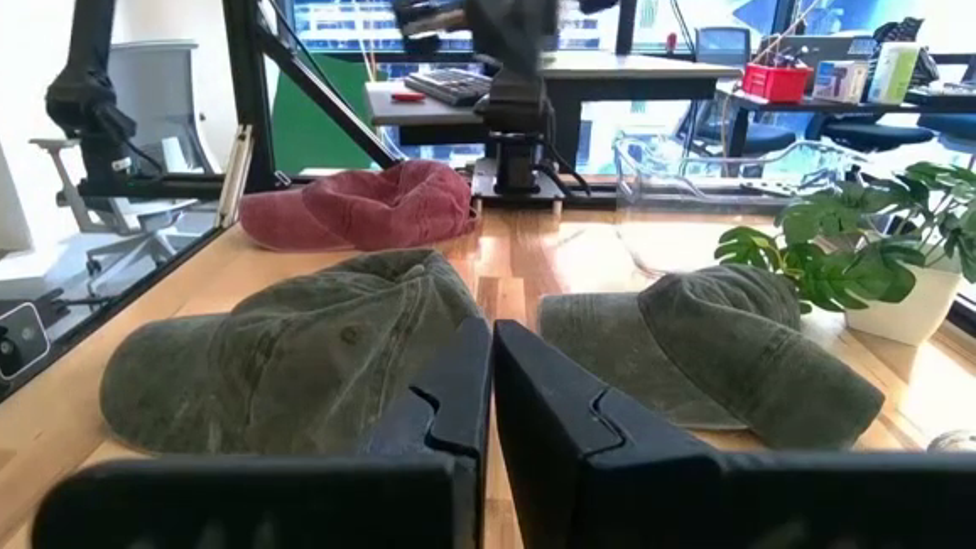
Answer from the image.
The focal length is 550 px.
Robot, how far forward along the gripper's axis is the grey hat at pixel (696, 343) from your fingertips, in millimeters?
around 220 mm
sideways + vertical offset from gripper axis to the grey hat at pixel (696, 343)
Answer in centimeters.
15.8 cm to the right, then 13.1 cm down
